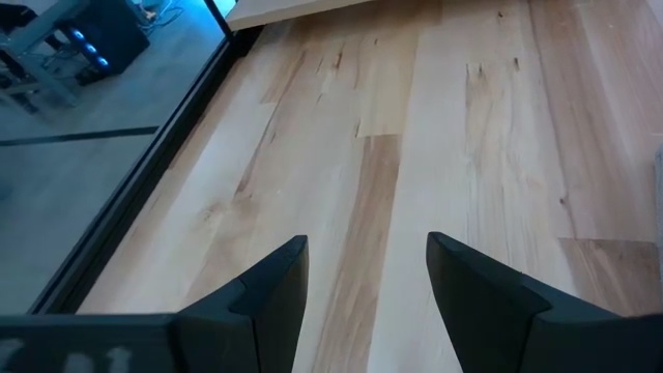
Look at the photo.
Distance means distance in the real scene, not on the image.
Pixel 440,181 lies at a distance from pixel 111,69 of about 3332 mm.
From the lens, pixel 89,139 is about 2252 mm away.
The estimated depth of pixel 409,312 from the camera is 177 mm.
In the comparison between pixel 111,69 and pixel 440,181, the closer to the camera is pixel 440,181.
